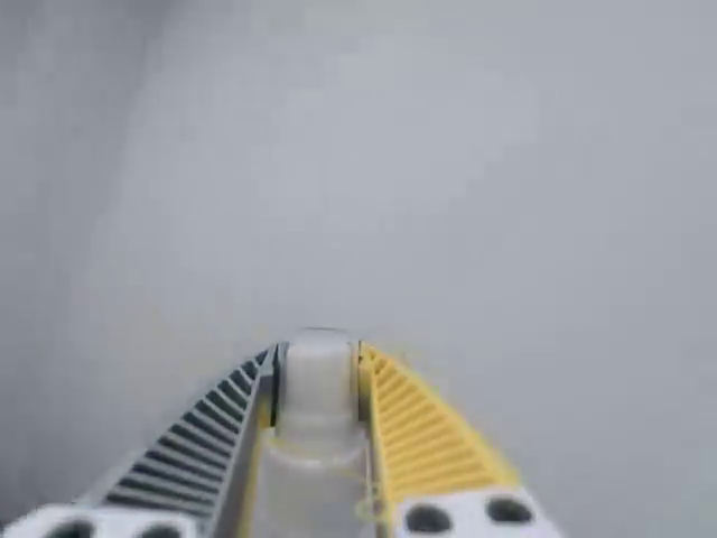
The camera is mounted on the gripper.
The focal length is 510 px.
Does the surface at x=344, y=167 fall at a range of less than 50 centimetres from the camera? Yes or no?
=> No.
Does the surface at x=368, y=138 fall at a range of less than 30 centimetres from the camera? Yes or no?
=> No.
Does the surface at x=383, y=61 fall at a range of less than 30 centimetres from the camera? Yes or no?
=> No.
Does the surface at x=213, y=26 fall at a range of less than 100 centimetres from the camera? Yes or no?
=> Yes.
